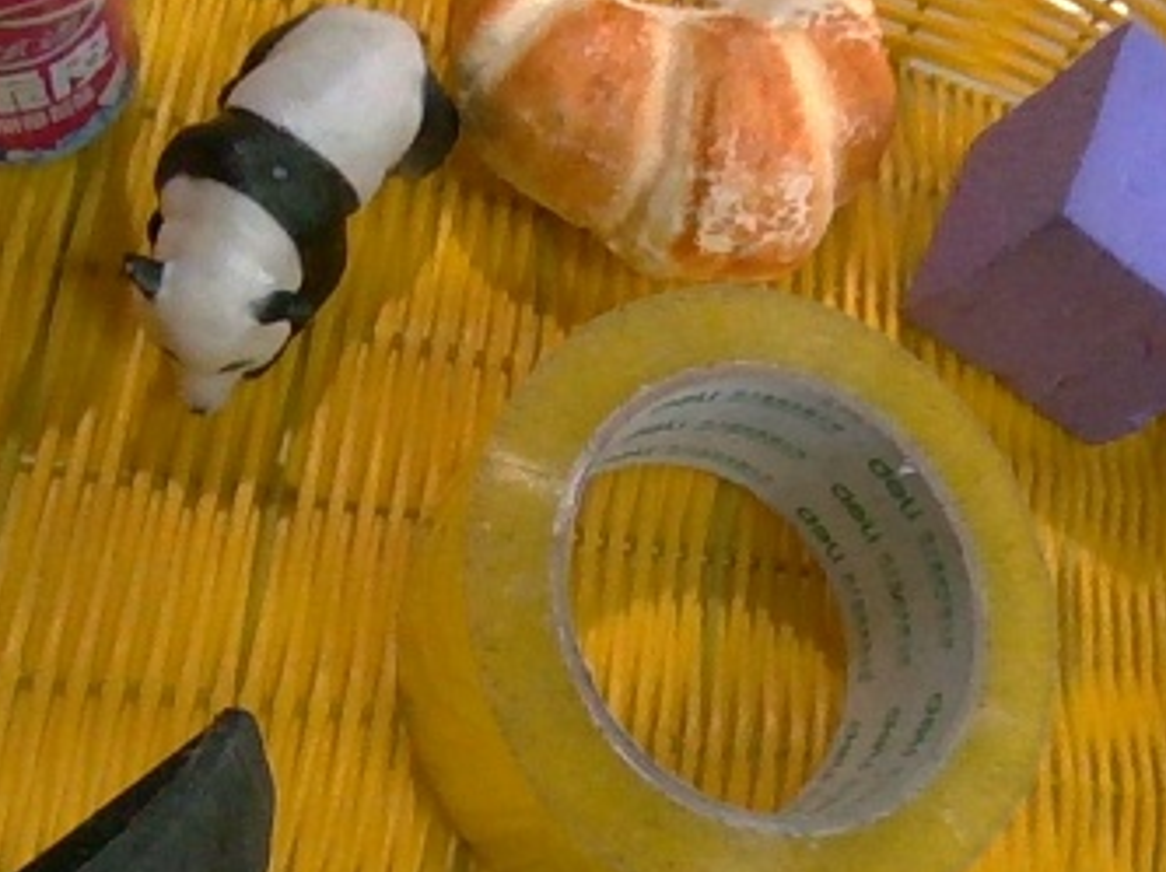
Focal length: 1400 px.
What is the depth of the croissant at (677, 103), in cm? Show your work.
Physical span ≈ 9.0 cm
Opposite edges: (451, 79), (890, 126)
Span in the image = √((890 - 451)² + (126 - 79)²) = 442 px
Depth = focal length × physical span / span in the image = 1400 × 9.0 / 442 = 28.5 cm
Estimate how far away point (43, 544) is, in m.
0.24
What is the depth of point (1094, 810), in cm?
30.6
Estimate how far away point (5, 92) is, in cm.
22.8
